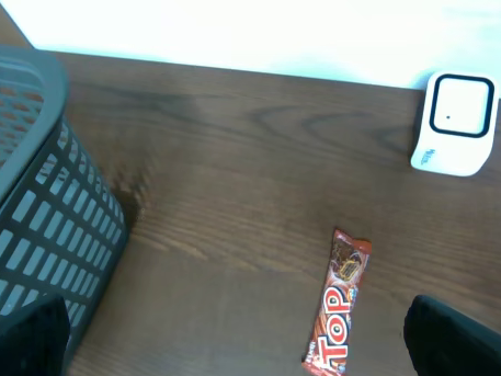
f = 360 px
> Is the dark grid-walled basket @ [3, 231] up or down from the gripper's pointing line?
down
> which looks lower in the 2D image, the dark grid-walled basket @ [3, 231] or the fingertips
the fingertips
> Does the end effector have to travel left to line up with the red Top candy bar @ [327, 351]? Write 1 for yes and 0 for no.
0
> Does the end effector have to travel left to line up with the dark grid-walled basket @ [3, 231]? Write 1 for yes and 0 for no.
1
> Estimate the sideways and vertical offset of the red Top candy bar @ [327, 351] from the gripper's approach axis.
11 cm to the right, 28 cm down
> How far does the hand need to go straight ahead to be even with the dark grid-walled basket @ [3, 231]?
16 cm
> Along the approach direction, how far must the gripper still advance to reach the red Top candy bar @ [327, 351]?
22 cm
